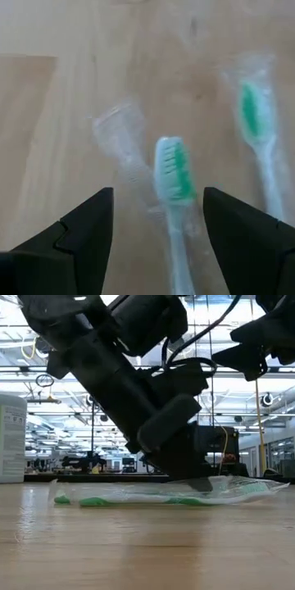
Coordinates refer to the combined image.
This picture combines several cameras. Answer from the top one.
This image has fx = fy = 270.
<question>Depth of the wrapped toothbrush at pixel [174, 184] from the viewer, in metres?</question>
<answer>0.121 metres</answer>
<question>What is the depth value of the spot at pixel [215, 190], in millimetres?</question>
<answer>103 millimetres</answer>
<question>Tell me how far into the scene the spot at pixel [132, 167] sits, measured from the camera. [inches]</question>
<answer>5.0 inches</answer>
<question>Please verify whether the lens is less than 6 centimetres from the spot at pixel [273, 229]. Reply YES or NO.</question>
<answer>NO</answer>
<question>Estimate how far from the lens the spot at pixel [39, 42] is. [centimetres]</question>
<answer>16.1 centimetres</answer>
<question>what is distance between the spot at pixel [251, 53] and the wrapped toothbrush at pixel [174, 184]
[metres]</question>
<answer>0.089 metres</answer>
